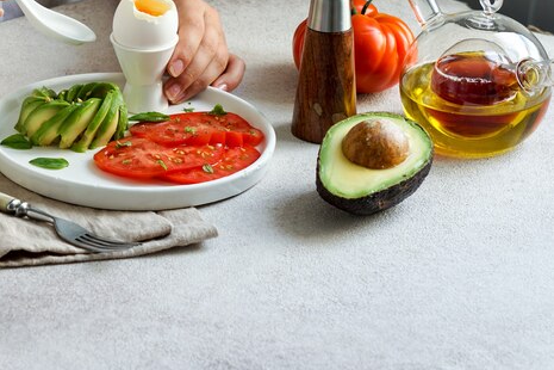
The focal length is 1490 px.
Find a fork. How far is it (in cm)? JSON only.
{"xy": [19, 210], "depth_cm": 97.4}
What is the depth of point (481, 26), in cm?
107.8
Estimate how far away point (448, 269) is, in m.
0.951
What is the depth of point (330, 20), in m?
1.048
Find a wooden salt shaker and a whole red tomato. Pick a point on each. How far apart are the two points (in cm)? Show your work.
Wooden salt shaker: at (325, 66), depth ≈ 106.3 cm
Whole red tomato: at (371, 45), depth ≈ 113.2 cm
Difference in the image plane ≈ 4.5 cm
Depth difference = 113.2 - 106.3 = 6.9 cm
Straight-line distance = √(difference in the image plane² + depth difference²) = √(4.5² + 6.9²) = 8.2 cm
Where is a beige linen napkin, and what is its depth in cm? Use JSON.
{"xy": [33, 235], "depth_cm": 95.8}
